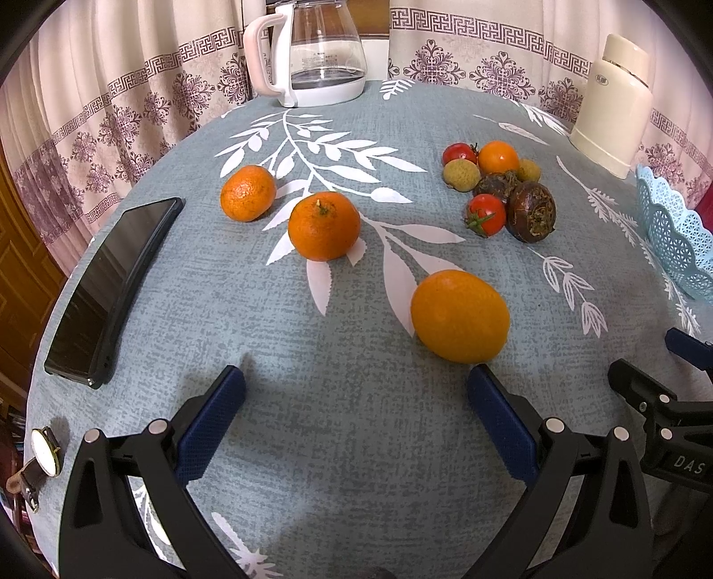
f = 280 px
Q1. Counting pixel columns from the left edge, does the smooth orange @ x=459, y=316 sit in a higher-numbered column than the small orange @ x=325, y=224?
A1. Yes

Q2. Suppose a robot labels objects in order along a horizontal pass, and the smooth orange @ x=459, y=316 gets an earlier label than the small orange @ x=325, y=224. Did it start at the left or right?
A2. Right

